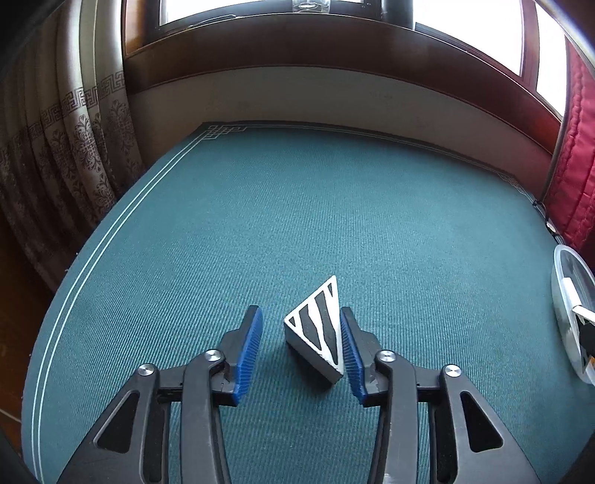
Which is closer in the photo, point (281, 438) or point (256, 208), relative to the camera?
point (281, 438)

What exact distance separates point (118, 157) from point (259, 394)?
59.3cm

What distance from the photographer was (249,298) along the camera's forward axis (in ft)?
0.507

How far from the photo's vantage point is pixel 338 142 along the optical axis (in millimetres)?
333

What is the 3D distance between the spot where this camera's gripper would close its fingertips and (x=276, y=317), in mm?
21

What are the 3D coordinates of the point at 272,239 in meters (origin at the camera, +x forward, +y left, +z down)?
(0.192, 0.021, -0.011)

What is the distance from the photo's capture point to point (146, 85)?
0.324 meters

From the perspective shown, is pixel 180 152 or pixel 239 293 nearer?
pixel 239 293

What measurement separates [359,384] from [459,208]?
10.75 inches

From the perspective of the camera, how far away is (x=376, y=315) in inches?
5.80

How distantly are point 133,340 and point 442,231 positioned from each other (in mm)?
296

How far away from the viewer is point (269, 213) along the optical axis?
0.702 feet

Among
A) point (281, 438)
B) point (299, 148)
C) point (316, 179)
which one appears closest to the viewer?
point (281, 438)

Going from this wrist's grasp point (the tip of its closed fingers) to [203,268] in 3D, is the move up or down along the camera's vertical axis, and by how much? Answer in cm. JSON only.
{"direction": "up", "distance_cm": 2.2}

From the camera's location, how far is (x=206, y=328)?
0.137 m

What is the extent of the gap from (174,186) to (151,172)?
0.248 feet

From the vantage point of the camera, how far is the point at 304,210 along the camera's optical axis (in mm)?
218

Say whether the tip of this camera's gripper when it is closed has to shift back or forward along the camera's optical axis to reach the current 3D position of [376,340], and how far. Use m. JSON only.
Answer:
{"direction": "back", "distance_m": 0.042}

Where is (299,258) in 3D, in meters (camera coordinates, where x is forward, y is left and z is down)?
(0.180, -0.001, 0.004)

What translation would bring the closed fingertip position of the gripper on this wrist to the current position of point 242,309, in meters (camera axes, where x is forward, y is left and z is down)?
(0.018, 0.037, 0.004)

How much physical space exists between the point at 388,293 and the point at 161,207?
24.2 cm

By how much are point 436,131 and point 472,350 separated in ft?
1.402

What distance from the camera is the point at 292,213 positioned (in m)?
0.214

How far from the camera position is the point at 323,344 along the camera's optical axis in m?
0.105

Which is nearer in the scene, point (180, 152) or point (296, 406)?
point (296, 406)

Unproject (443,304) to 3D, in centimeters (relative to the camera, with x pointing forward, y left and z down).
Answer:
(15.2, -11.6, 4.1)

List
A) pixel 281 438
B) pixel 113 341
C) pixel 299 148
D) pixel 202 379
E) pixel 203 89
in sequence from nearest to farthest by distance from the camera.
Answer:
pixel 202 379 < pixel 281 438 < pixel 113 341 < pixel 299 148 < pixel 203 89
